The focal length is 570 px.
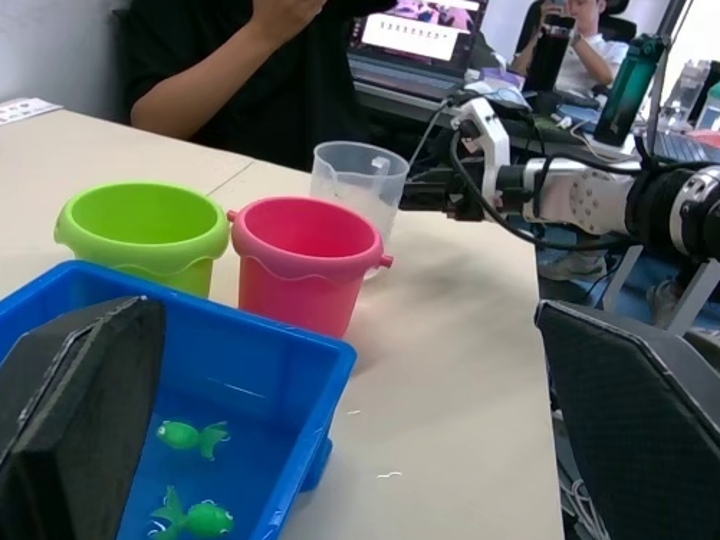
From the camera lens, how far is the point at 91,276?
0.334m

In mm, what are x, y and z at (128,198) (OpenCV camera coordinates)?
(-175, -54, 421)

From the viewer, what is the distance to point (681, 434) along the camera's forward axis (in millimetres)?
63

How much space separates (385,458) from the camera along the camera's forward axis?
355mm

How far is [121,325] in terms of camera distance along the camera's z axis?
74 mm

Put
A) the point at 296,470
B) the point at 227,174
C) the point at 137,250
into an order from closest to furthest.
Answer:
the point at 296,470, the point at 137,250, the point at 227,174

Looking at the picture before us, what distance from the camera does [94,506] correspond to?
0.063 meters

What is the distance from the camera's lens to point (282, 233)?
442 millimetres

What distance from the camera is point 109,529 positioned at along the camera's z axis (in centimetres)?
6.9

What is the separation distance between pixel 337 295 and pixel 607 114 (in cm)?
99.7

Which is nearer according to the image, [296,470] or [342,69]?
[296,470]

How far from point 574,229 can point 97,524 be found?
0.497m

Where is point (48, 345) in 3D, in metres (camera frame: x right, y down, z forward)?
(-0.038, 0.009, 0.067)

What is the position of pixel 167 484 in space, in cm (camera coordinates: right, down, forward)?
(-10.1, 11.2, 28.9)

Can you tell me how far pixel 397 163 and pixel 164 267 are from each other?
24.9cm

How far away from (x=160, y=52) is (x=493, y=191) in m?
0.621

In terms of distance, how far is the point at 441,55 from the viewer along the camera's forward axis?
128.8cm

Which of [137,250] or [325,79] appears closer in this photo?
[137,250]

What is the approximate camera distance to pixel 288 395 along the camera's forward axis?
0.332 m

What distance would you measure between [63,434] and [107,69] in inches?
38.76

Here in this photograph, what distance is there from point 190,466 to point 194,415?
0.043 meters

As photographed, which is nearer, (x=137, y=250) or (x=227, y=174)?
(x=137, y=250)

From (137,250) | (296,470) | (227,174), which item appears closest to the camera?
(296,470)
